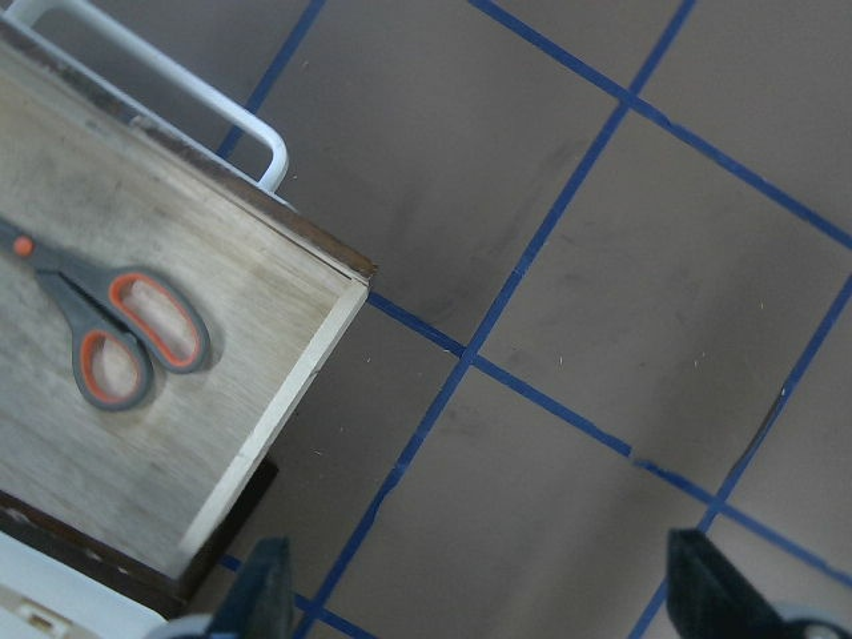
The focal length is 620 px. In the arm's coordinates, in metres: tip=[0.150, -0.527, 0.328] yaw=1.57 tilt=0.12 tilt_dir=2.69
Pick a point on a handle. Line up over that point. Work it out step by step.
Handle: at (131, 40)
Spot straight below the gripper: (425, 397)
Error right in the picture: about -0.159 m
Error up in the picture: about 0.213 m
Picture right, in the arm's axes = (cos(yaw), sin(yaw)) = (cos(1.57), sin(1.57)) = (0.001, 1.000)
Picture up, in the arm's axes = (-sin(yaw), cos(yaw)) = (-1.000, 0.001)
Move = error right * picture right + error up * picture up = -0.159 * (0.001, 1.000) + 0.213 * (-1.000, 0.001) = (-0.213, -0.159) m
Goal = tip + move = (0.150, -0.527) + (-0.213, -0.159) = (-0.063, -0.686) m
Distance to move = sqrt((-0.213)^2 + (-0.159)^2) = 0.266 m
Lined up to begin with (within 0.02 m)? 0.266 >= 0.02, so no
